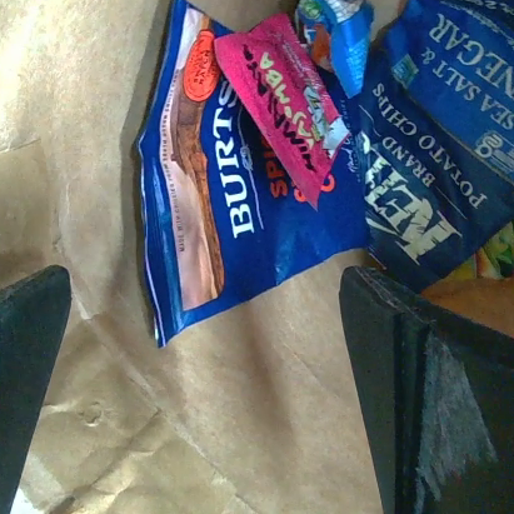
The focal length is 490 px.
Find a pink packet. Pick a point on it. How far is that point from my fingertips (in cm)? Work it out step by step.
Where the fingertips would meet: pixel (205, 274), depth ≈ 14.9 cm
Pink packet: pixel (265, 64), depth ≈ 25.1 cm
Ahead = object depth - fingertip depth = 25.1 - 14.9 = 10.2 cm
Right of the fingertips ≈ 2.5 cm
Down from the fingertips ≈ -9.5 cm
Distance = √(ahead² + right² + down²) = √(10.2² + 2.5² + (-9.5)²) = 14.2 cm
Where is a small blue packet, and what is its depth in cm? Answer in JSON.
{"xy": [333, 14], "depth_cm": 25.9}
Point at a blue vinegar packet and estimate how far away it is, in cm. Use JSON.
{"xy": [497, 76], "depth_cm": 28.1}
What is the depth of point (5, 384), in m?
0.102
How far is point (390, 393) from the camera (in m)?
0.108
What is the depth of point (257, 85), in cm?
23.6
